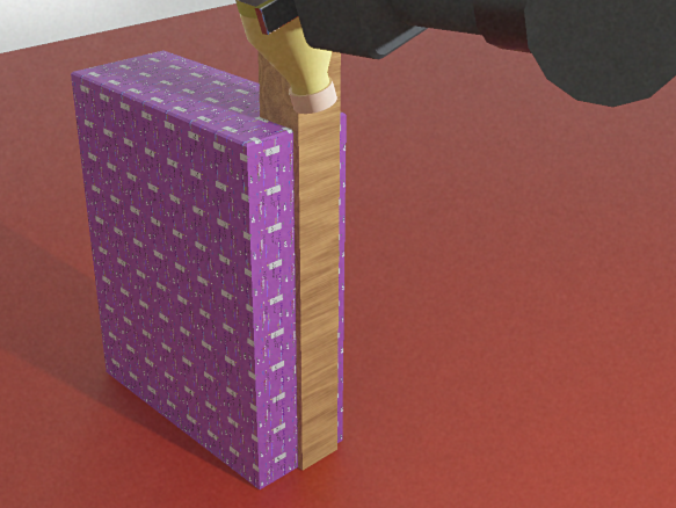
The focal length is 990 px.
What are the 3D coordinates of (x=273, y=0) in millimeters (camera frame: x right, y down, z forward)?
(-36, -140, 546)

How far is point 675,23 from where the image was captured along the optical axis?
40.3cm

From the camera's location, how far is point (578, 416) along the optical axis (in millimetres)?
2185

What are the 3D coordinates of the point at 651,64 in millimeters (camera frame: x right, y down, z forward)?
(129, -78, 414)

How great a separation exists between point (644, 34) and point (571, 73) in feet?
0.12

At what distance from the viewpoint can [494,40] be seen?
0.49 metres

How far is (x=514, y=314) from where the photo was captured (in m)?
2.57

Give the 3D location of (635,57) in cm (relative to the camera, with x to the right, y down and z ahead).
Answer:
(12.4, -8.2, 41.7)

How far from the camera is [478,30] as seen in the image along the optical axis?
19.62 inches

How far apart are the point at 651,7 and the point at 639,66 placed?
25 millimetres

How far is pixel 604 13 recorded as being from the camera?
0.42m

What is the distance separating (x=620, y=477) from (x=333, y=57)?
1.02 metres

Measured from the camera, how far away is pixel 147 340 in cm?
210.2

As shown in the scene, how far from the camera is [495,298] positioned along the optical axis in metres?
2.64

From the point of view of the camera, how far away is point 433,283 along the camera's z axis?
270.9cm
